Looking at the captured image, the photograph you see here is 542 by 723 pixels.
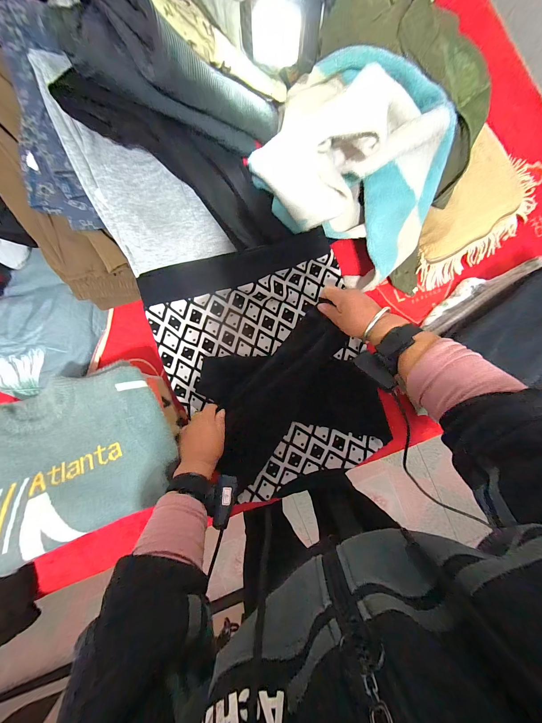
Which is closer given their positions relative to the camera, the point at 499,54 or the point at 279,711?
the point at 279,711

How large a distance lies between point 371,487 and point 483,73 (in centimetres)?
132.8

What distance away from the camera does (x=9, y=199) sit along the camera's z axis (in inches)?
16.84

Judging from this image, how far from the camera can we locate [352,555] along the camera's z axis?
0.742 ft

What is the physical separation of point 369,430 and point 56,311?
681 mm

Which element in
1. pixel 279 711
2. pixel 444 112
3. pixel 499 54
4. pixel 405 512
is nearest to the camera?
pixel 279 711

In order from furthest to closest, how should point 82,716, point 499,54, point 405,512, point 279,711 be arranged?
1. point 405,512
2. point 499,54
3. point 82,716
4. point 279,711

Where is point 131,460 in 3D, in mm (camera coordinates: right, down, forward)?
(-230, 164, 425)

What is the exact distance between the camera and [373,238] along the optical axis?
0.481 m

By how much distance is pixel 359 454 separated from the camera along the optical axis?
1.749ft

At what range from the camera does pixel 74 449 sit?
1.473 ft

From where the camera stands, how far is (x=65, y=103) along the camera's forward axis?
1.198 feet

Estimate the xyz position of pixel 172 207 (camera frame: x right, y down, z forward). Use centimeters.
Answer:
(-17.2, -27.0, 45.1)

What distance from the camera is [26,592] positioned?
50.2 centimetres

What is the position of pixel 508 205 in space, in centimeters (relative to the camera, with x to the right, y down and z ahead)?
(46.1, -30.2, 49.9)

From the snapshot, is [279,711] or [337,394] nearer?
[279,711]

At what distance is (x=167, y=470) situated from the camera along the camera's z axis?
16.63 inches

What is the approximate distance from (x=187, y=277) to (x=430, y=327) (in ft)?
1.615

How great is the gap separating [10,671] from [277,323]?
1.953m

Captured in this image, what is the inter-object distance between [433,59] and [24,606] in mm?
1224

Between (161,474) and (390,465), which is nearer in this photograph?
(161,474)

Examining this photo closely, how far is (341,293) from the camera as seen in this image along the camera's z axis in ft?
1.338

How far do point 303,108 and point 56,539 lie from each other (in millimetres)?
800
